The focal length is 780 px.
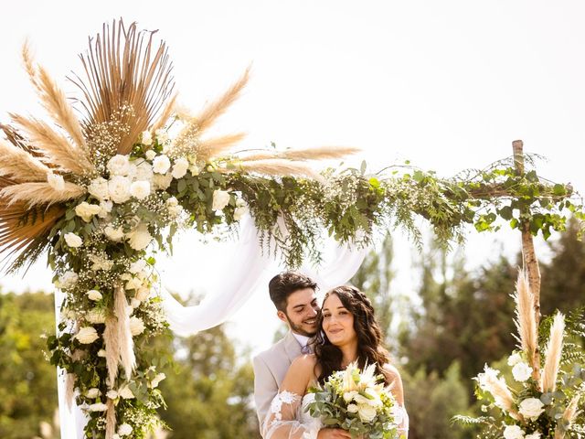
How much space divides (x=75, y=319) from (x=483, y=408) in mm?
2983

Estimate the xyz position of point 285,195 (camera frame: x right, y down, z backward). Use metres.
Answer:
(-0.05, -0.18, -5.66)

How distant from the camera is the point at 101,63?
538 cm

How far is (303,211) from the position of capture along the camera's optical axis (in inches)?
224

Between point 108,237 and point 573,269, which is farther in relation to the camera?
point 573,269

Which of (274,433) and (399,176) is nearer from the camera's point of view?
(274,433)

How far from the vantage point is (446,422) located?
21.4 meters

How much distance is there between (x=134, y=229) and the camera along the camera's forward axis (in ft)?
17.0

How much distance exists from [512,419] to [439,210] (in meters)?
1.62

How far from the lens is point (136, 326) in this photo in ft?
17.3

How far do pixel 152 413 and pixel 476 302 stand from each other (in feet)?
73.8

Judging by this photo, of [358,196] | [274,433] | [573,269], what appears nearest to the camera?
[274,433]

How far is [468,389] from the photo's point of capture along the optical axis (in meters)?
24.2

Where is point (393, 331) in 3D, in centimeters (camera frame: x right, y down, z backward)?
(341, 378, -2622)

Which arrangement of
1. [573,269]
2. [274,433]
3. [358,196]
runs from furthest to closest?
[573,269] → [358,196] → [274,433]

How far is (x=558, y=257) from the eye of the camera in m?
25.8

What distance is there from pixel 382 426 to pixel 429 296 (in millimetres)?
23706

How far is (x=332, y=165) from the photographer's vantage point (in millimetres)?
5758

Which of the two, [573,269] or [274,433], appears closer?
[274,433]

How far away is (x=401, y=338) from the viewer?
26922 millimetres

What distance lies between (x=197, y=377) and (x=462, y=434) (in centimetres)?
870

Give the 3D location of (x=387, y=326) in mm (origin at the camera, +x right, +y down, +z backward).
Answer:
(3132, 3555, -25734)

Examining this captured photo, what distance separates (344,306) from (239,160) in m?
1.30
